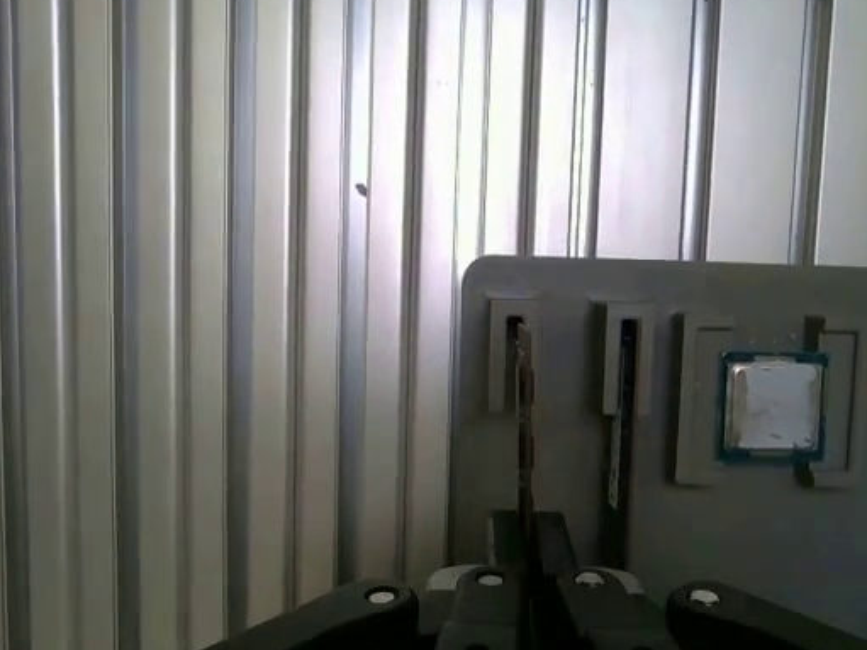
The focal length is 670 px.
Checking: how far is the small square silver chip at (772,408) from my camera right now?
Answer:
Approximately 8.7 inches.
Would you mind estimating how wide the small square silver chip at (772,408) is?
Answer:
Approximately 1.4 inches.
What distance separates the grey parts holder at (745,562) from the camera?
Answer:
Approximately 9.4 inches.
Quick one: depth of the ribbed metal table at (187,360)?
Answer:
Approximately 9.3 inches.
